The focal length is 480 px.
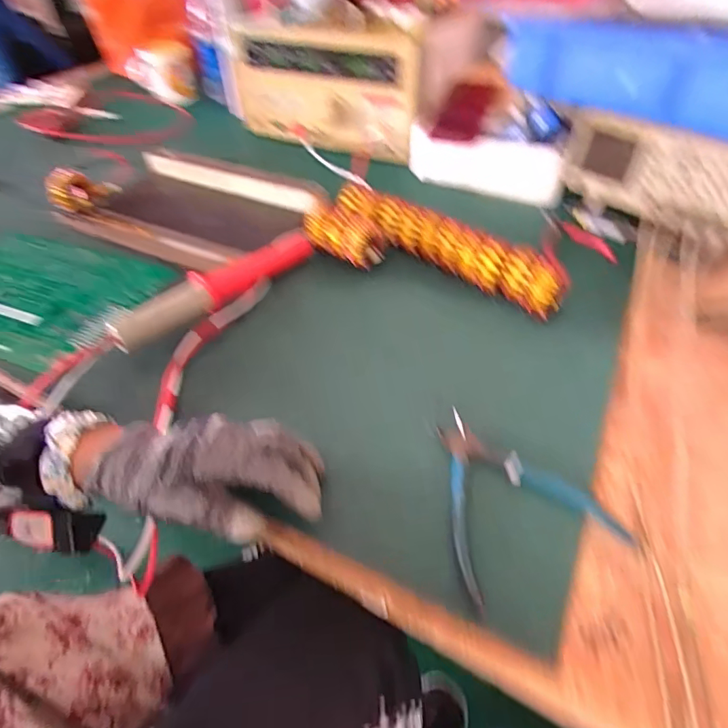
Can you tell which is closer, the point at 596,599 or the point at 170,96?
the point at 596,599

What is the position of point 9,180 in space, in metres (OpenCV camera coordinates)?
(-0.537, -0.278, 0.728)

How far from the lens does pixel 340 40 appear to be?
2.200 feet

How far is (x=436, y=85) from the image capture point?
2.225 feet

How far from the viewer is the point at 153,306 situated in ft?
1.500

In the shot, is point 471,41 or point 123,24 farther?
point 123,24

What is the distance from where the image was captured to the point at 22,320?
50.6cm

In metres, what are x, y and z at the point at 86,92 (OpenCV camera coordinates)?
(-0.531, -0.521, 0.921)

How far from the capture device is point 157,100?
0.913 m

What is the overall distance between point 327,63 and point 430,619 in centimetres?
71.6

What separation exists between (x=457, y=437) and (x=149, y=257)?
0.430 meters

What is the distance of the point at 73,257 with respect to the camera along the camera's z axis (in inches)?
22.98

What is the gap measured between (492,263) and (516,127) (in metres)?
0.276

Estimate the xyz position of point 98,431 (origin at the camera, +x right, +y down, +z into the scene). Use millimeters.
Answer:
(-182, 46, 330)

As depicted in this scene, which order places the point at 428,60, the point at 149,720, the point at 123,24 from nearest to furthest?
the point at 149,720 < the point at 428,60 < the point at 123,24

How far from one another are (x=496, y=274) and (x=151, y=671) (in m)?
0.470

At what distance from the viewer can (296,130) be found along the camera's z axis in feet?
2.552

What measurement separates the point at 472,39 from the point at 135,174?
538 millimetres

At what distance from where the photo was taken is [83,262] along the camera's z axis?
57.8 centimetres

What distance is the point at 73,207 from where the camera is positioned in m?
0.610

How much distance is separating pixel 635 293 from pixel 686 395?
117 mm

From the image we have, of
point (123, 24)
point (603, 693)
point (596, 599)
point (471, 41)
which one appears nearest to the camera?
point (603, 693)

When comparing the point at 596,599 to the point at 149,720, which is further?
the point at 149,720
